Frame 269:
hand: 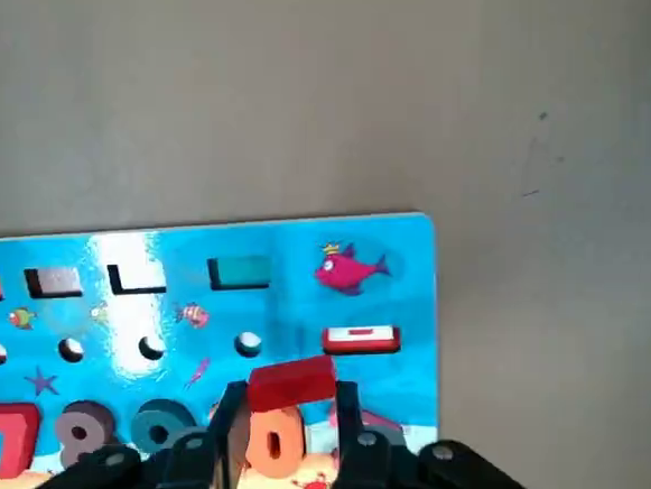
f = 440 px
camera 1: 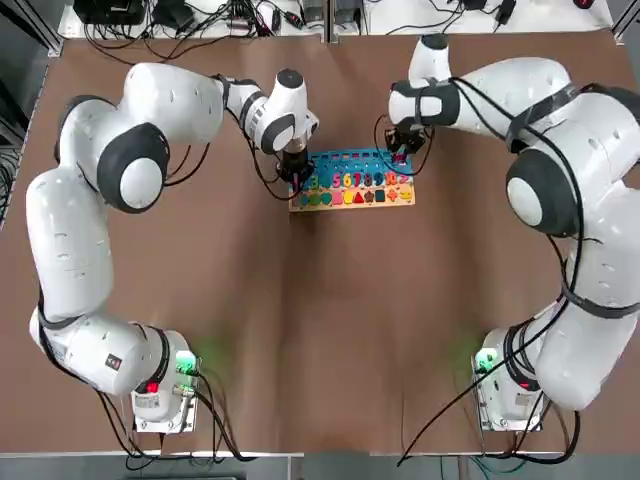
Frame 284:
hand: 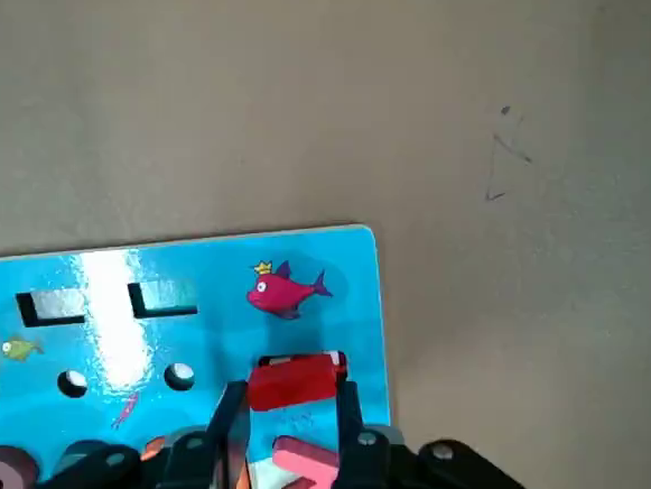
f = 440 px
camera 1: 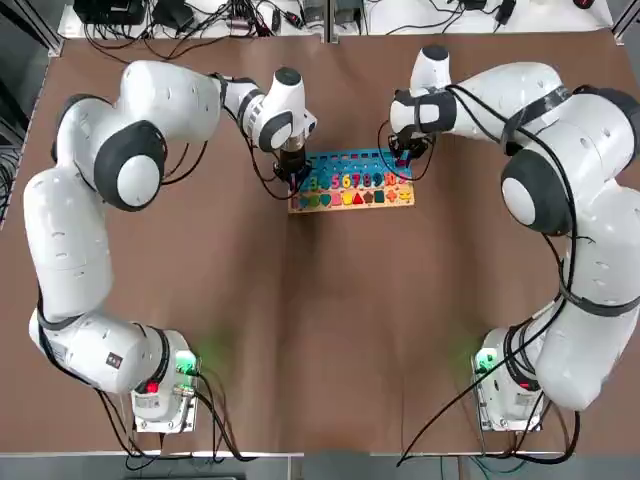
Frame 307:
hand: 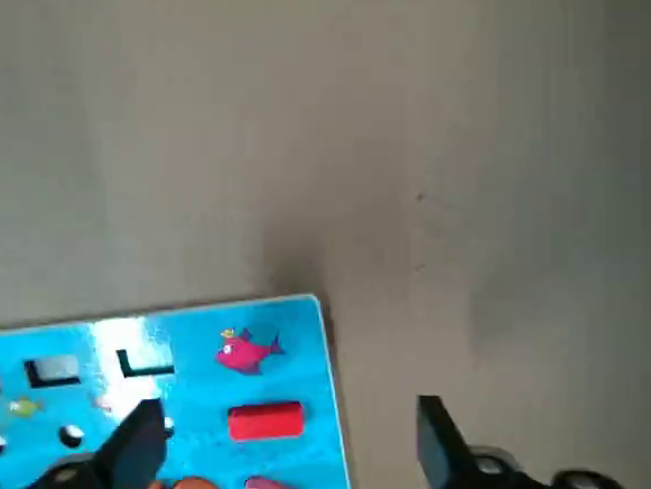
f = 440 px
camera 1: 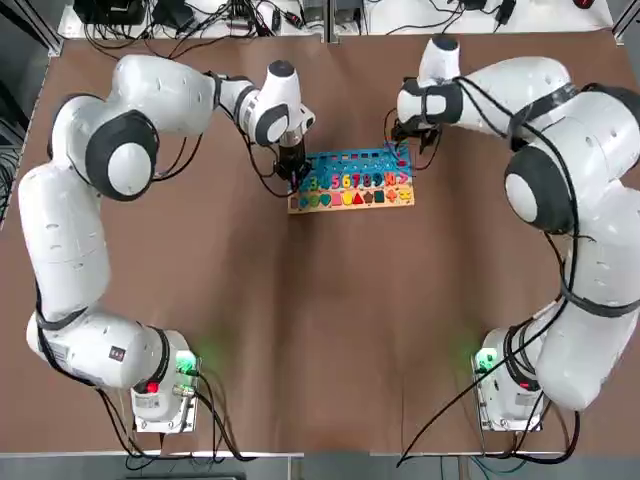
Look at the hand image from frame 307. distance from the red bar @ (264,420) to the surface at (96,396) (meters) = 0.077
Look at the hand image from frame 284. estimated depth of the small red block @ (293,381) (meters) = 0.146
